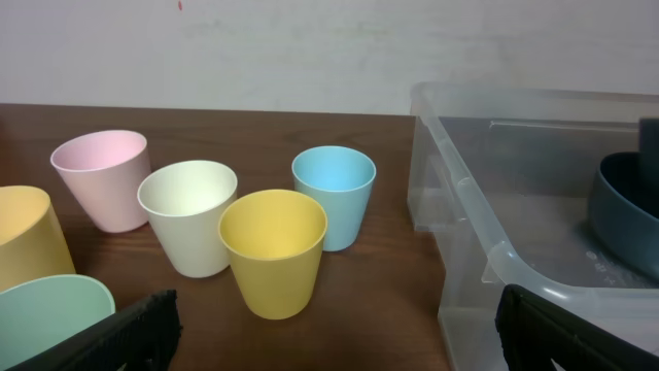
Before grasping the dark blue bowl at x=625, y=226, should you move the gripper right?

Yep.

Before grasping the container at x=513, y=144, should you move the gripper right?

Yep.

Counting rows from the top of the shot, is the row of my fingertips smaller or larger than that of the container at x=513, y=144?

Larger.

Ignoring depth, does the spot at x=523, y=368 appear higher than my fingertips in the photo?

Nope.

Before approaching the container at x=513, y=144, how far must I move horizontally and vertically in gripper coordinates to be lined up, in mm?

205 millimeters to the right, then 51 millimeters down.

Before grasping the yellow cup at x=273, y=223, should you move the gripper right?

Nope.

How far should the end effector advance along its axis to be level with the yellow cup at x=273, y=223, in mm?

About 166 millimeters.

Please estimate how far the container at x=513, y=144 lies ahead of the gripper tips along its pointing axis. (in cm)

About 28.8 centimeters.

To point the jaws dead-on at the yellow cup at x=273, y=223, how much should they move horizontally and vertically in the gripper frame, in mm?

48 millimeters to the left, then 78 millimeters down.

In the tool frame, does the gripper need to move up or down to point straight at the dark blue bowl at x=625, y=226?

Down.

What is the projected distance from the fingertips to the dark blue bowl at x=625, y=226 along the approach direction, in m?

About 0.189 meters.

